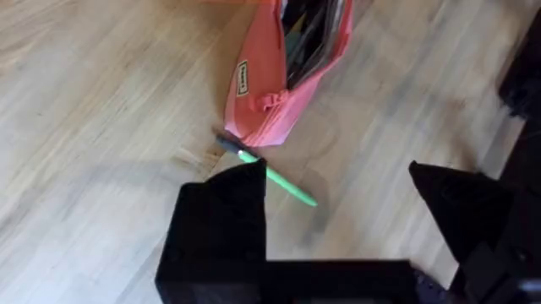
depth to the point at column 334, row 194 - 39.4 cm.
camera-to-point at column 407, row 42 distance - 44.9 cm.
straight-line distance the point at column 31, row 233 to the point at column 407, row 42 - 51.9 cm.
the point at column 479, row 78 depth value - 47.9 cm.
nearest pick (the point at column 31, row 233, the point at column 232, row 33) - The point at column 31, row 233.
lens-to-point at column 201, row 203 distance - 15.4 cm.
